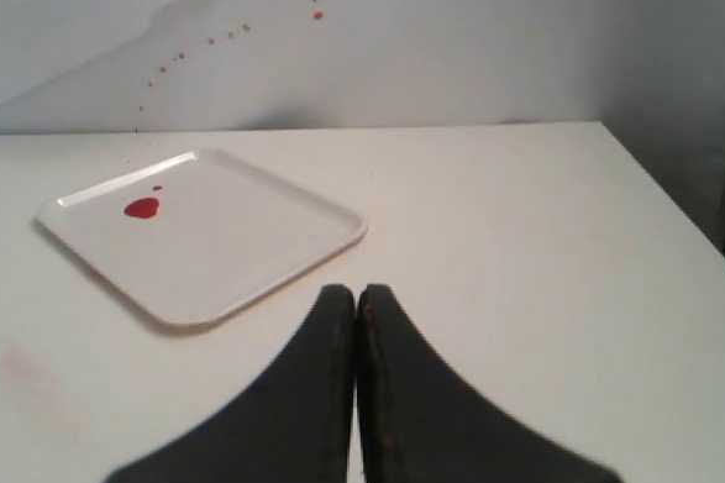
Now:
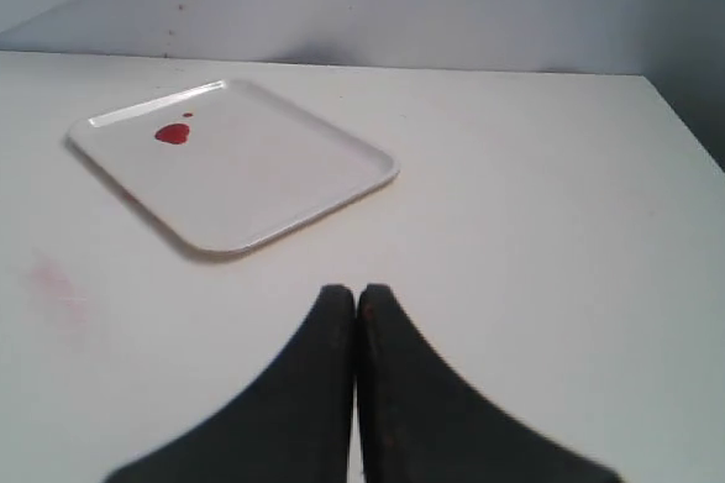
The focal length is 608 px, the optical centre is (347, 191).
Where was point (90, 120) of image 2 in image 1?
[59, 200]
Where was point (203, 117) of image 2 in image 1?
[173, 190]
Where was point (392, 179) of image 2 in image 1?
[361, 237]
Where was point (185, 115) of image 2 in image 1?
[155, 188]
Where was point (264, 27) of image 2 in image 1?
[232, 97]
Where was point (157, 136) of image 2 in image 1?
[126, 212]
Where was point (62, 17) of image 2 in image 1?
[32, 100]
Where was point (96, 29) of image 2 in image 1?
[67, 109]
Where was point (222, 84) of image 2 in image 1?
[192, 155]
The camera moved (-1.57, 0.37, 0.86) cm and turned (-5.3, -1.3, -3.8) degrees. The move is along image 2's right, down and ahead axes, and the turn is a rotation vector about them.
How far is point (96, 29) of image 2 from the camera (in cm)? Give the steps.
In image 1: (67, 109)
Lens distortion: small
Without the rotation = (67, 109) rotated by (5.3, 1.3, 3.8) degrees = (87, 34)
Disparity in x = 87 - 96 = -9 px, too small to triangulate
Estimated depth ≈ 78.6 cm
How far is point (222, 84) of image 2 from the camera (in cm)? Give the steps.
In image 1: (192, 155)
Lens distortion: small
Without the rotation = (192, 155) rotated by (5.3, 1.3, 3.8) degrees = (210, 89)
Disparity in x = 210 - 222 = -12 px
Pixels from centre = 210 - 347 = -137 px
Depth = (focal length × move right - pixels from centre × move ahead) / disparity = (608 × (-1.57) - (-137) × 0.86) / (-12) = (-954.56 - (-117.82)) / (-12) = -836.74 / (-12) = 69.7 cm
